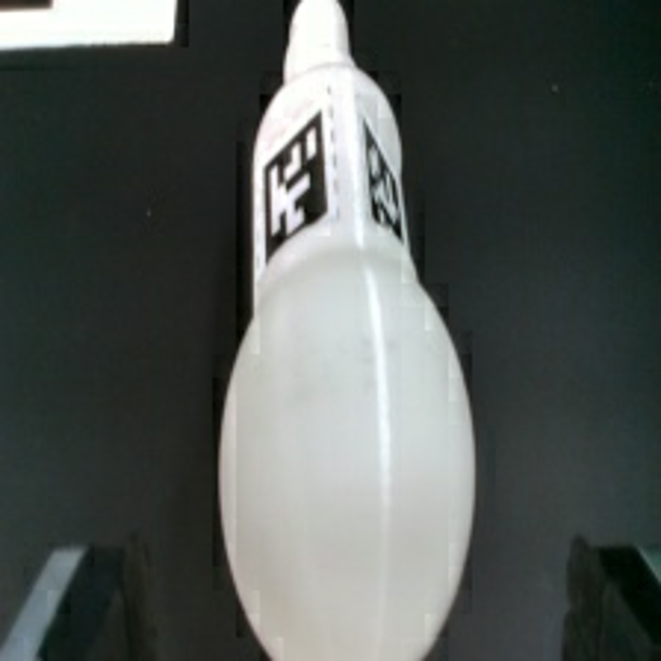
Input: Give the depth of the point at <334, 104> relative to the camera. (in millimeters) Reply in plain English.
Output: The point at <334, 104> appears at a camera distance of 119 mm.
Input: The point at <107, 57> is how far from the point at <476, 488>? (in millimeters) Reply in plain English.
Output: The Euclidean distance from the point at <476, 488> to the point at <107, 57> measures 159 mm.
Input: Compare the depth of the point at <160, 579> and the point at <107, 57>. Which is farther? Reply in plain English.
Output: Of the point at <160, 579> and the point at <107, 57>, the one sitting further away is the point at <107, 57>.
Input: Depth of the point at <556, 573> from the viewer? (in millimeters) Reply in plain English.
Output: Measured from the camera, the point at <556, 573> is 136 mm away.
